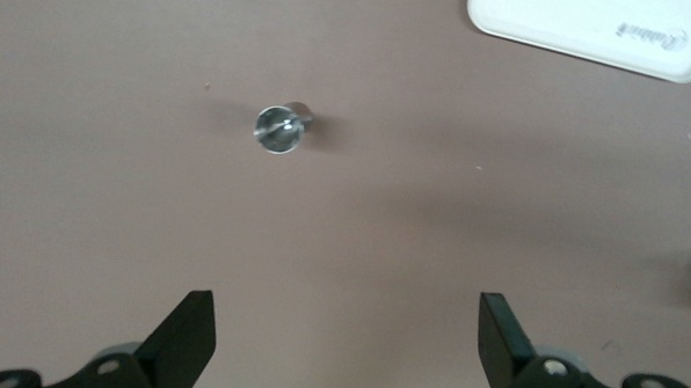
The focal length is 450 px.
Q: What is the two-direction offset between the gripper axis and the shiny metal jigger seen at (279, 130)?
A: 87 millimetres to the left, 56 millimetres up
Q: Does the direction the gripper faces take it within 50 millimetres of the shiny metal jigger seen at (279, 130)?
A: no
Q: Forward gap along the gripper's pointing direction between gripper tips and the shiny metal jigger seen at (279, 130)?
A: 301 millimetres
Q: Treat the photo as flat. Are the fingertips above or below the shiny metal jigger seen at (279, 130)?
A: below
